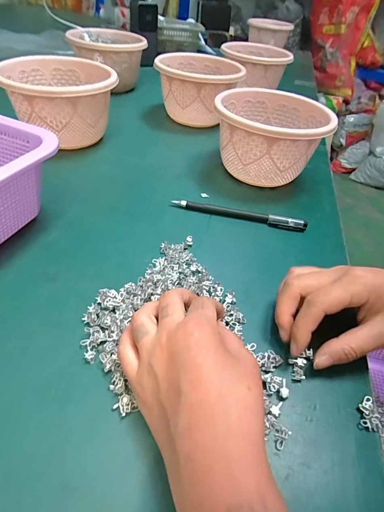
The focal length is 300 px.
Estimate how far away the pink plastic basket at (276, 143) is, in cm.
39.6
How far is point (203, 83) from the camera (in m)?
0.473
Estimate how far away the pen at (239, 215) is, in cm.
34.3
